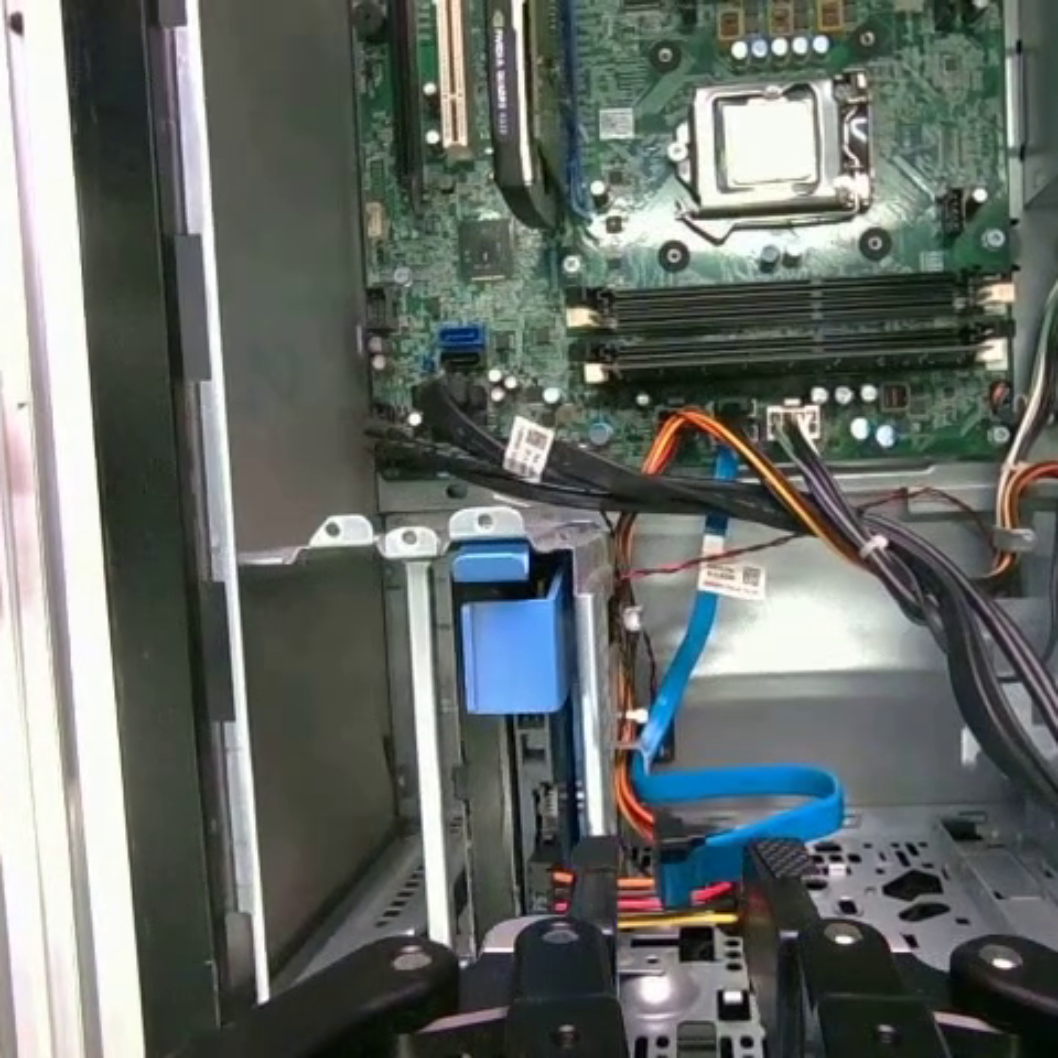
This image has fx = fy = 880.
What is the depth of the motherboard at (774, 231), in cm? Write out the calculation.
Real size ≈ 24.5 cm
Edge pixels: (364, 231), (1010, 231)
Size in the image = 1010 − 364 = 646 px
Distance from the camera = focal length × real size / size in the image = 880 × 24.5 / 646 = 33.4 cm
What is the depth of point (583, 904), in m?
0.127
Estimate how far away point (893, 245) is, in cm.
32.6
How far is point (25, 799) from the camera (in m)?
0.385
